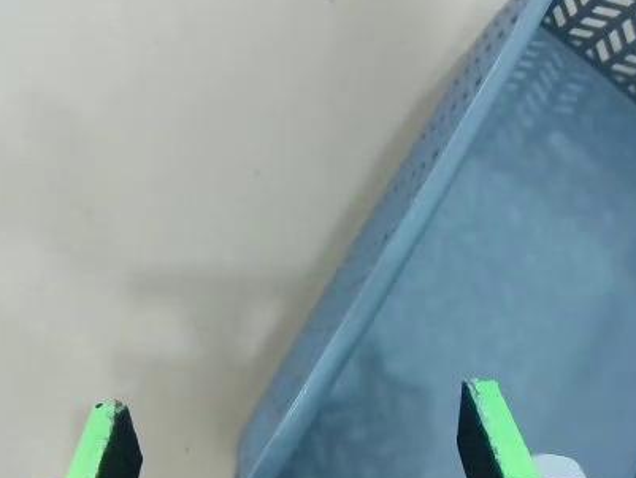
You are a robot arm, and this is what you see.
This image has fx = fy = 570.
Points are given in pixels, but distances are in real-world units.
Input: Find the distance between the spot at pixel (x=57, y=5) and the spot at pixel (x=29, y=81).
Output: about 4.3 centimetres
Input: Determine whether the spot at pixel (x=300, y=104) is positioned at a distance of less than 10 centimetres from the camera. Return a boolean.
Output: false
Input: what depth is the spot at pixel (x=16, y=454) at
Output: about 21.9 centimetres
